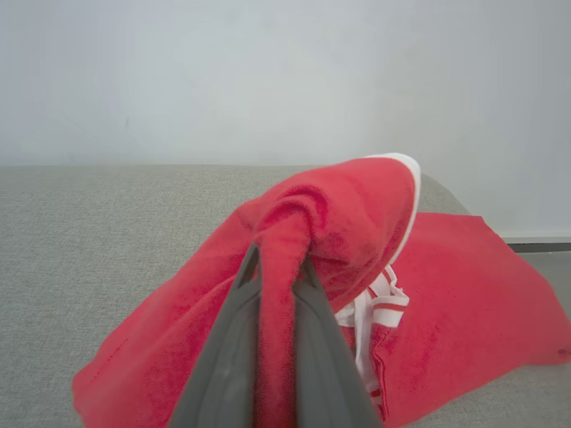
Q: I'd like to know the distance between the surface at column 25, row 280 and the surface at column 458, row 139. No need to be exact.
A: 26 inches
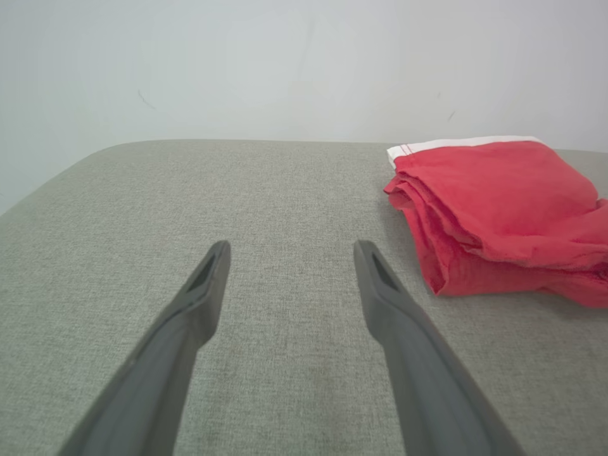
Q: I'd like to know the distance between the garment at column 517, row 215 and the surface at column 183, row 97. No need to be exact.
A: 23 inches
